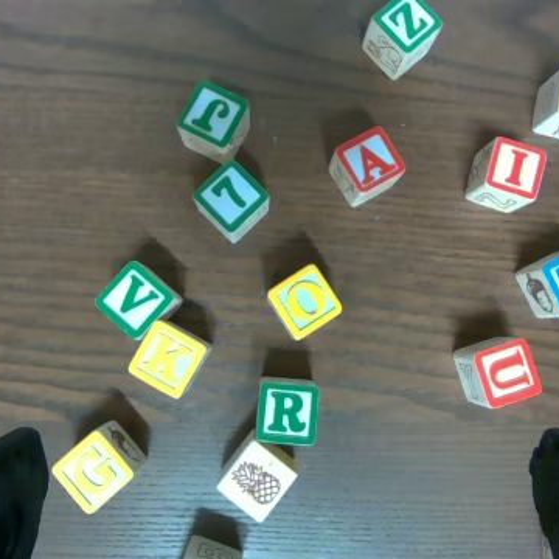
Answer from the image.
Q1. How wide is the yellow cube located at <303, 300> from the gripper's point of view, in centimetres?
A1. 3.0 centimetres

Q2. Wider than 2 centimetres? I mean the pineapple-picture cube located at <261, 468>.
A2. yes

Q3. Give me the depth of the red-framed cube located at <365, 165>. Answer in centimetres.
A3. 26.9 centimetres

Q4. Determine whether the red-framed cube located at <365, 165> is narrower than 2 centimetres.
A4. no

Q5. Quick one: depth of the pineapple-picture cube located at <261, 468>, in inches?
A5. 9.8 inches

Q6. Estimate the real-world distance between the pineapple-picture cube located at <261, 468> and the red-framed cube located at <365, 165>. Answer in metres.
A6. 0.165 metres

